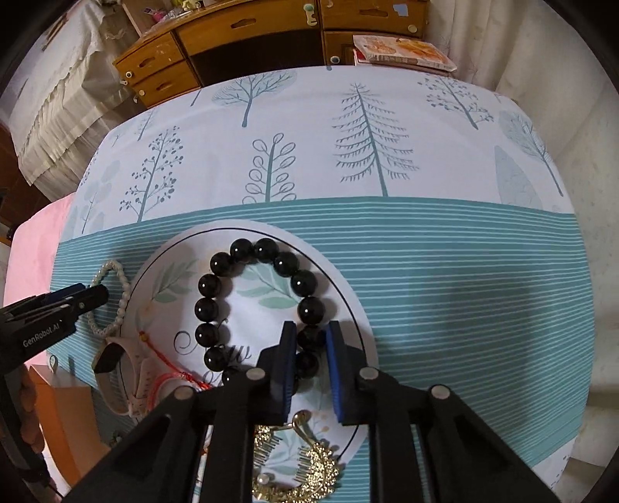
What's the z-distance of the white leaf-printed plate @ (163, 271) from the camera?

0.155 m

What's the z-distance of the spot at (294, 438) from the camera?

0.114 m

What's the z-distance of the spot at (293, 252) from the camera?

0.146 m

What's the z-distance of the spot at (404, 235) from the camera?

0.140 m

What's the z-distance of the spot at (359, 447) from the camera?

0.108 m

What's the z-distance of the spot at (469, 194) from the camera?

0.142 m

